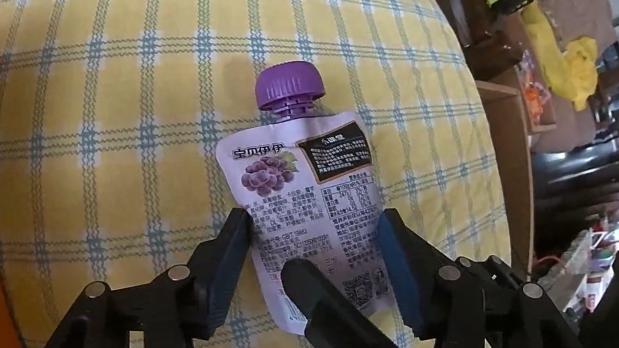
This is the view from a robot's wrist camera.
**Question:** Is the purple cap at [289, 84] more than 60 mm wide? Answer yes or no.
**Answer:** No.

**Question:** The purple cap at [289, 84] won't move. To reach it, does the white juice pouch go up or down in the image?
**Answer:** Up.

